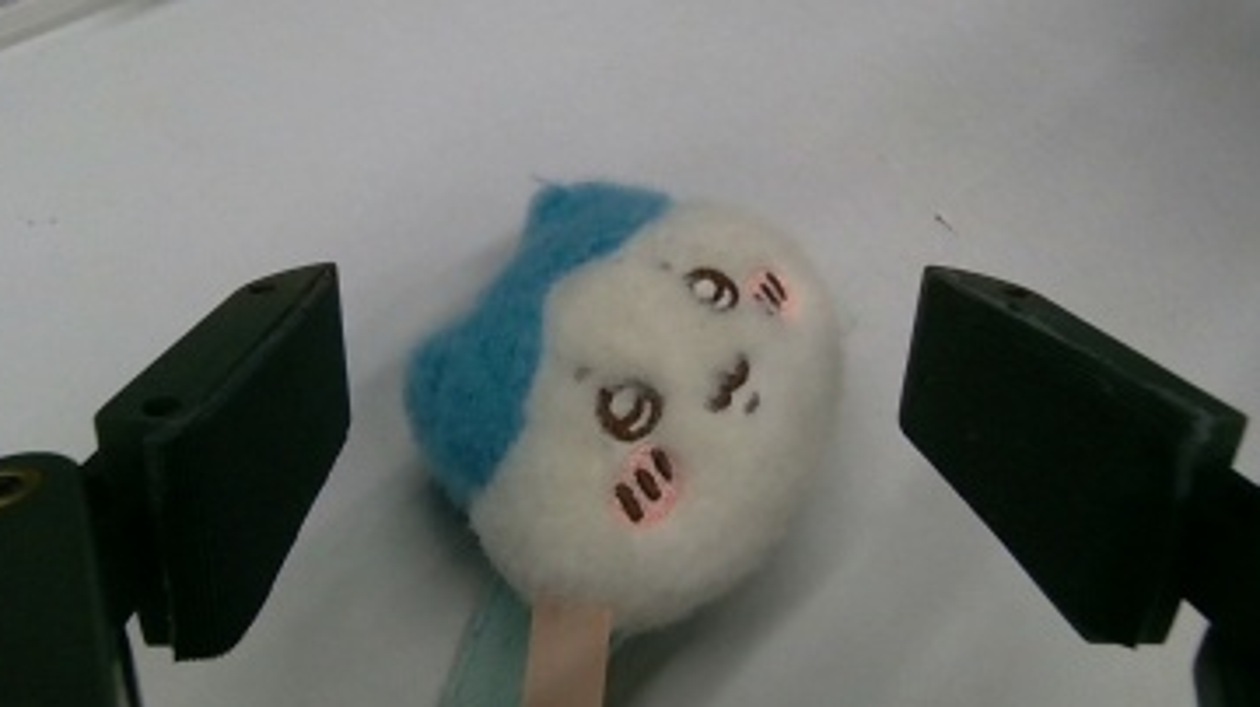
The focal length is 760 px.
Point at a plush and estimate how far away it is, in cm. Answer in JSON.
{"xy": [621, 386], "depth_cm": 9.5}
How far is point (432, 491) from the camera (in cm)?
12.0
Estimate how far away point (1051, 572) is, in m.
0.080
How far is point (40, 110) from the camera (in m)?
0.144
